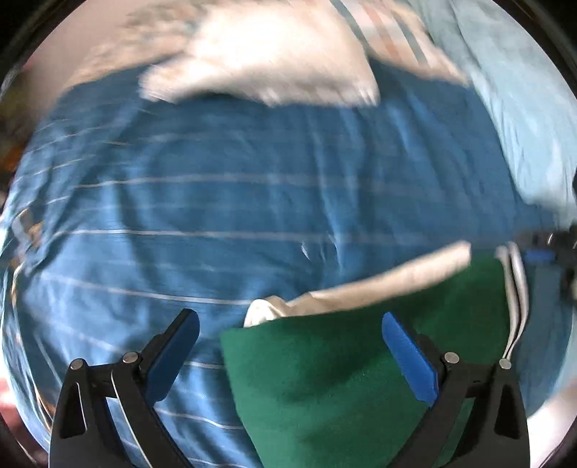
Input: Check: the spot at pixel (x=191, y=227) nearer than 100 mm to camera? Reply YES or NO.
Output: NO
Input: the depth at the spot at pixel (x=443, y=209)? Reply in plain English.
Output: From the viewpoint of this photo, the spot at pixel (x=443, y=209) is 247 mm away.
Input: What's the additional depth of the spot at pixel (x=461, y=184) compared with the spot at pixel (x=220, y=73)? Reply in plain English.
Output: The camera's distance to the spot at pixel (x=461, y=184) is greater than its distance to the spot at pixel (x=220, y=73) by 55 mm.
Input: What's the as-the-crow-flies distance from the spot at pixel (x=461, y=184) to the spot at pixel (x=191, y=227)? Reply in plain English.
Output: The spot at pixel (x=191, y=227) lies at a distance from the spot at pixel (x=461, y=184) of about 383 mm.
Input: What's the distance to the spot at pixel (x=141, y=278) from the camera position? Reply in plain English.
Output: The image puts the spot at pixel (x=141, y=278) at a depth of 188 mm.
Input: Please tell me the depth of the spot at pixel (x=145, y=147) as seen from the camera. Reply in plain English.
Output: The spot at pixel (x=145, y=147) sits 232 mm from the camera.
